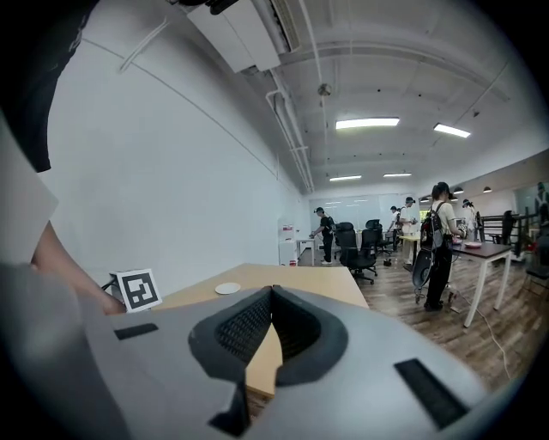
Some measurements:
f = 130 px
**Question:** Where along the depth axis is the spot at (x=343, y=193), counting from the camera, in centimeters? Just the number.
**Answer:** 461.0

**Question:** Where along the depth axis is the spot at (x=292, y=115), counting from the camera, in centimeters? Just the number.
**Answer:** 152.4

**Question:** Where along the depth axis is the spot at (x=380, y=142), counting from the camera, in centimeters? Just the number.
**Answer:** 295.5

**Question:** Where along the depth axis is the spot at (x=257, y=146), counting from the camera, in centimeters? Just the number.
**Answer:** 173.0

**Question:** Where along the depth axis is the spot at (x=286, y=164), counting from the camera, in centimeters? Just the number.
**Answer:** 318.0

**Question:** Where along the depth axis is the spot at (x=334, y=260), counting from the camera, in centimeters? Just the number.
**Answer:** 341.7

